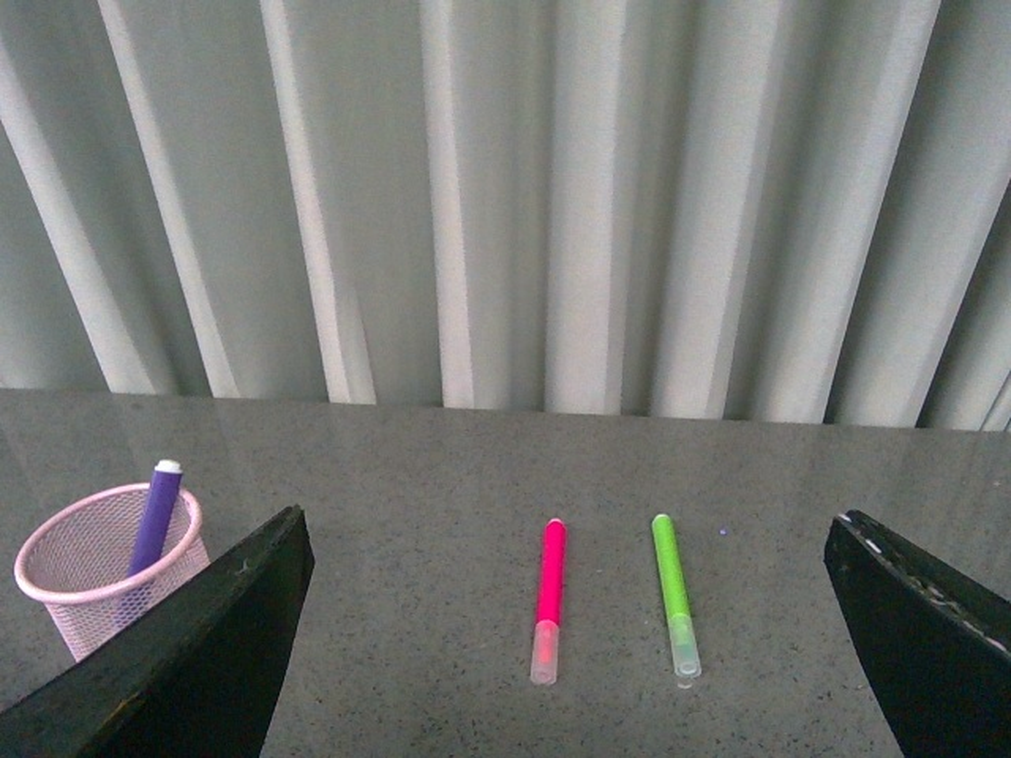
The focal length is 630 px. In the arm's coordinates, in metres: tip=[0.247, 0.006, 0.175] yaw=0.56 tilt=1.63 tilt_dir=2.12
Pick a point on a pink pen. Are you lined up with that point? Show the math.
Pink pen: at (553, 561)
Where the gripper would land, going straight down: below the image
Error right in the image ≈ 0.019 m
Error up in the image ≈ 0.262 m
Image right, in the arm's axes = (cos(yaw), sin(yaw)) = (cos(0.56), sin(0.56)) = (0.847, 0.531)
Image up, in the arm's axes = (-sin(yaw), cos(yaw)) = (-0.531, 0.847)
Move = error right * image right + error up * image up = 0.019 * (0.847, 0.531) + 0.262 * (-0.531, 0.847) = (-0.123, 0.232) m
Goal = tip + move = (0.247, 0.006) + (-0.123, 0.232) = (0.124, 0.238) m
Distance to move = sqrt((-0.123)^2 + 0.232^2) = 0.263 m
Lined up (within 0.02 m)? 0.263 >= 0.02, so no
